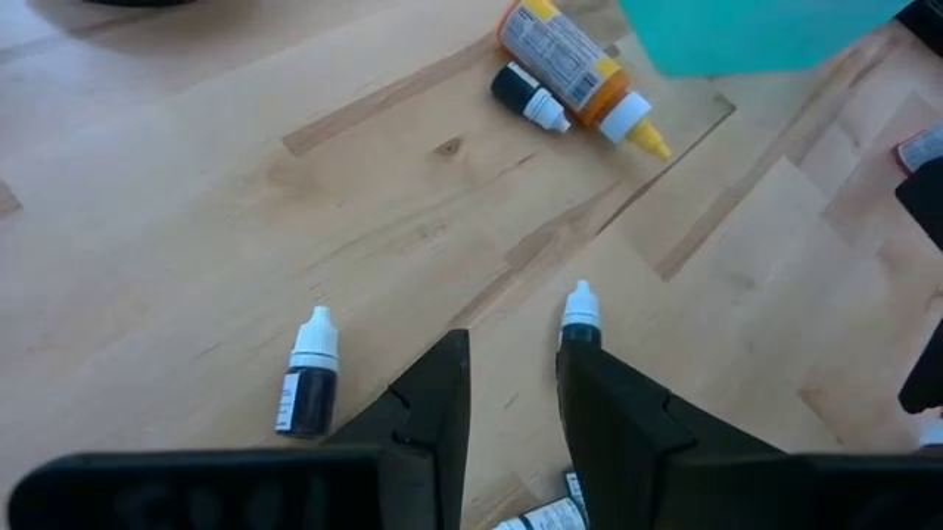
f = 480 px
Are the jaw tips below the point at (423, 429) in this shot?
no
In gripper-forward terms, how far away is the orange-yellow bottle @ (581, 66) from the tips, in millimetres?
180 mm
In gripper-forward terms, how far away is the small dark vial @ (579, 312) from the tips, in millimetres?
100 mm
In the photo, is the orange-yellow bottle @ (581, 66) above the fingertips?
yes
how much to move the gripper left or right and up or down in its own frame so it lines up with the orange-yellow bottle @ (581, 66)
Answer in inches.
right: 1.8 in and up: 2.8 in
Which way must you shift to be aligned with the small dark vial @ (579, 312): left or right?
right
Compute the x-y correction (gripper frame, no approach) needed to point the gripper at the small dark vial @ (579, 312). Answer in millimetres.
right: 37 mm and down: 37 mm
